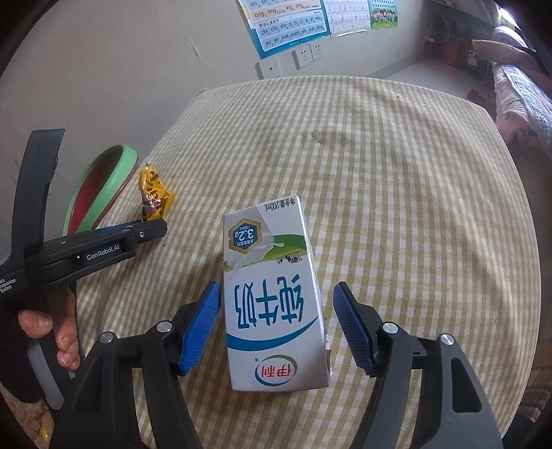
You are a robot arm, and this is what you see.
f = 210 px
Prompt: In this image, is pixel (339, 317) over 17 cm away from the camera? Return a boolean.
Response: false

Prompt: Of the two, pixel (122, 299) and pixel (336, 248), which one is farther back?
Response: pixel (122, 299)

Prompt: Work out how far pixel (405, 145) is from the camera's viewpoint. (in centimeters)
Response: 17.0 cm

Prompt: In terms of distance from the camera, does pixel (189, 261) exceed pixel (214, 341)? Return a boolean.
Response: true

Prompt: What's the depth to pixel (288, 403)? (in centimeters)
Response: 10.6 cm

